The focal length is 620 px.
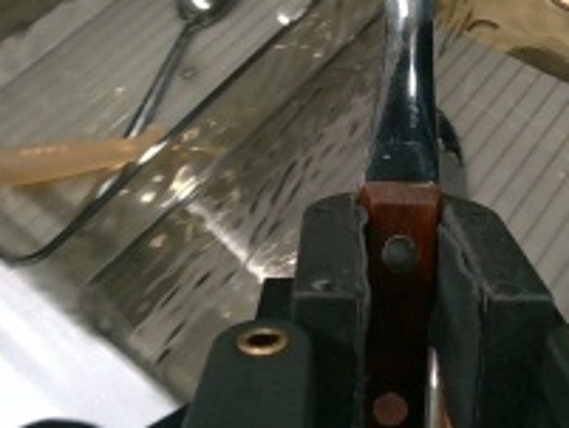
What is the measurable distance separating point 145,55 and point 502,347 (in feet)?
0.994

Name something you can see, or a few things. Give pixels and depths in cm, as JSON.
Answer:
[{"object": "utensil", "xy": [409, 41], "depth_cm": 8.2}]

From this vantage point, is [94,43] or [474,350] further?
[94,43]

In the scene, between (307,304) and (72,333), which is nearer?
(307,304)

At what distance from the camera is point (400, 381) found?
0.085m

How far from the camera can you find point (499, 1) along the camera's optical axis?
312 mm

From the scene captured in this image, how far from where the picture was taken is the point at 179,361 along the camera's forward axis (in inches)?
9.92

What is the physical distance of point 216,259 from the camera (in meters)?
0.246

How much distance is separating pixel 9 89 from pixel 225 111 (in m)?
0.163

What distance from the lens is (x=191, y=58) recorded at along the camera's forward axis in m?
0.333

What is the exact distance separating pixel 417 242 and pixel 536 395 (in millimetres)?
25

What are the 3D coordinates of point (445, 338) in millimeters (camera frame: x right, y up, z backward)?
(21, -16, -80)

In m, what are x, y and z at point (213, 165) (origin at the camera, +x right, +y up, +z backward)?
(-0.023, 0.016, -0.209)

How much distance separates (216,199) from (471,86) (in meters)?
0.161

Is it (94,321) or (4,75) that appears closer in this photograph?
(94,321)

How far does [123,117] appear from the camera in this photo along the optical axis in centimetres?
31.5

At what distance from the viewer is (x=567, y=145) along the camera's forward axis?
28.6 cm

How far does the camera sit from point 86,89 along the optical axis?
12.88 inches
